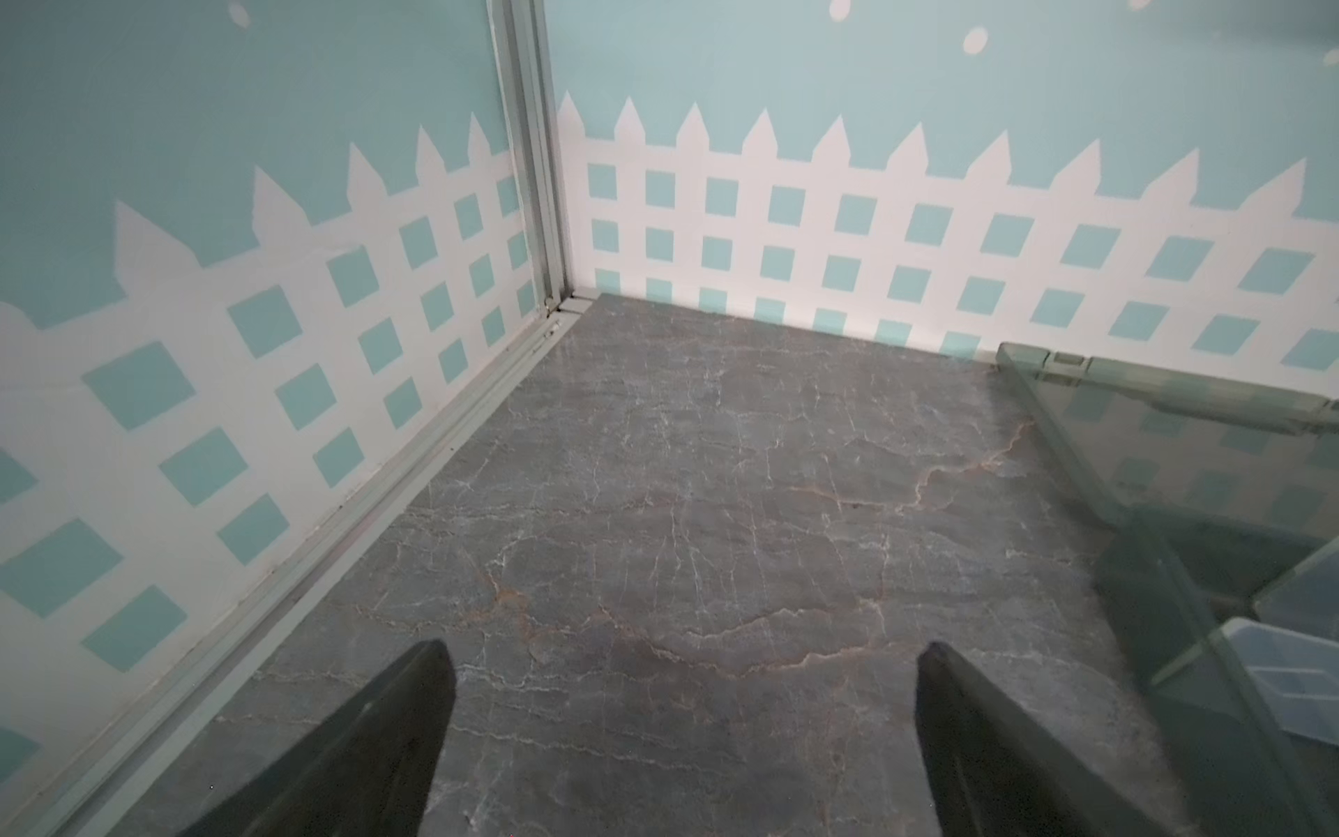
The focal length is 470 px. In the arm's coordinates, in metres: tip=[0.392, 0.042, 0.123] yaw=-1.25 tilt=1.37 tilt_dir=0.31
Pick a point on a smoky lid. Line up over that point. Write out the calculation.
Smoky lid: pixel (1160, 434)
Where the gripper would land: below the picture
Offset right in the picture ≈ 0.356 m
Offset up in the picture ≈ 0.205 m
Picture right, in the arm's axes = (cos(yaw), sin(yaw)) = (cos(-1.25), sin(-1.25)) = (0.315, -0.949)
Picture up, in the arm's axes = (-sin(yaw), cos(yaw)) = (0.949, 0.315)
Move = offset right × picture right + offset up × picture up = 0.356 × (0.315, -0.949) + 0.205 × (0.949, 0.315) = (0.307, -0.273) m
Goal = tip + move = (0.392, 0.042) + (0.307, -0.273) = (0.699, -0.231) m
Distance to move = √(0.307² + (-0.273)²) = 0.411 m
Lined up before the move (within 0.02 m)? 0.411 ≥ 0.02, so no
